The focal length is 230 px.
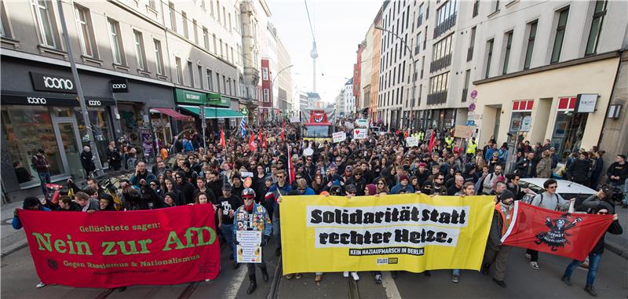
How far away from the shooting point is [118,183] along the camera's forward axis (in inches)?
260

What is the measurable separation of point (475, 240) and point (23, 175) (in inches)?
560

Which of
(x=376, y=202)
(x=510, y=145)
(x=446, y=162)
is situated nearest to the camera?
(x=376, y=202)

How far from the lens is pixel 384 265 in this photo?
4.21m

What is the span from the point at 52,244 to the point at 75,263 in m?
0.51

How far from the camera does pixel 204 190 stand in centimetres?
499

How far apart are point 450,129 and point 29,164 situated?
78.1ft

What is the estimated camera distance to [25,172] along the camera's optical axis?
8.37m

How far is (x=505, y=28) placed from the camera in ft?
46.3

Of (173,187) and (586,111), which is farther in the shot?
(586,111)

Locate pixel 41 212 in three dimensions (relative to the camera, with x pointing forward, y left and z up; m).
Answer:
(3.86, 4.60, -1.06)

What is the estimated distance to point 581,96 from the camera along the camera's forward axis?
30.5ft

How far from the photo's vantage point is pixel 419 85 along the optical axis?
27.8 meters

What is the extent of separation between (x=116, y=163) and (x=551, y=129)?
20872 mm

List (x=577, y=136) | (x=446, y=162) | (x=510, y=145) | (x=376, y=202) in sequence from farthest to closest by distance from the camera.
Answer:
(x=510, y=145), (x=577, y=136), (x=446, y=162), (x=376, y=202)

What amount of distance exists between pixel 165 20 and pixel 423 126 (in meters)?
26.9

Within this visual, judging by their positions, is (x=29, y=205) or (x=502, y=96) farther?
(x=502, y=96)

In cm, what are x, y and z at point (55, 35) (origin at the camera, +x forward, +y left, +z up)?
(944, 1069, 470)

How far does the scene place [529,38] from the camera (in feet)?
41.9

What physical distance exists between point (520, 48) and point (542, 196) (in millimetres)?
12786

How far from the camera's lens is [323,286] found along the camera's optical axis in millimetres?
4188

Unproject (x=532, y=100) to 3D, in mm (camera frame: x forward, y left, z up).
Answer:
(12281, -11753, 2616)

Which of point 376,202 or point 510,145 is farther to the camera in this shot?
point 510,145
